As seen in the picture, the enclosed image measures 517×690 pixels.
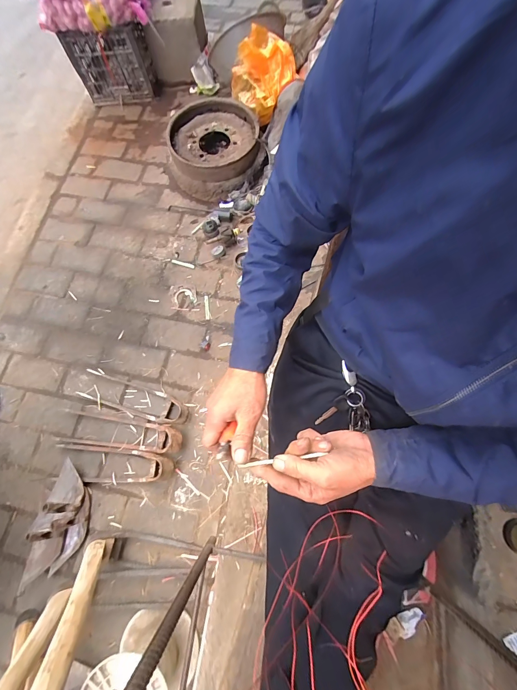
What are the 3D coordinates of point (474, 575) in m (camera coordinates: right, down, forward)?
(0.444, 0.473, 0.628)

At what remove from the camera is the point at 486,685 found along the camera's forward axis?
560 millimetres

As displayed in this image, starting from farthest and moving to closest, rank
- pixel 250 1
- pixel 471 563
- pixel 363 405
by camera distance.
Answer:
pixel 250 1
pixel 471 563
pixel 363 405

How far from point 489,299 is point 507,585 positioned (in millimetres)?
714

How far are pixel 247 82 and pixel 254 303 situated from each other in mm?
1359

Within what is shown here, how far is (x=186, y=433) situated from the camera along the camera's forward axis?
1074 mm

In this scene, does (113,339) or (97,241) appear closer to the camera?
(113,339)

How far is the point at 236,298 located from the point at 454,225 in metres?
1.067

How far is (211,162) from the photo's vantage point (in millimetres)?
1293

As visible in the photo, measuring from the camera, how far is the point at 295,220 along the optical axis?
1.114 feet

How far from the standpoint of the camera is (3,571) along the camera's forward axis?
97.6 centimetres

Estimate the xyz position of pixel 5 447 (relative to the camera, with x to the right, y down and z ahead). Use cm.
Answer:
(-91.8, 37.1, 111.3)

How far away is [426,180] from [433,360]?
16.0 centimetres

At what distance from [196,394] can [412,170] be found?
3.353ft

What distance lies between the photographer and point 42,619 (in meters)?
0.703

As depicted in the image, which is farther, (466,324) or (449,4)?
(466,324)

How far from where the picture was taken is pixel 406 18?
0.158m

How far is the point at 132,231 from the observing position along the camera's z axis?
4.627 feet

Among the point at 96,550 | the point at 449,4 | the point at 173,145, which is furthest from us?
the point at 173,145

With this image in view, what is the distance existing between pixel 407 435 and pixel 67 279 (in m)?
1.464

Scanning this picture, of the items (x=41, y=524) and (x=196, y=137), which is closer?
(x=41, y=524)

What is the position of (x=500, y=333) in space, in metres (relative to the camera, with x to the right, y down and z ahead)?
(0.178, -0.008, 0.226)

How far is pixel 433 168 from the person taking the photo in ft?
0.599
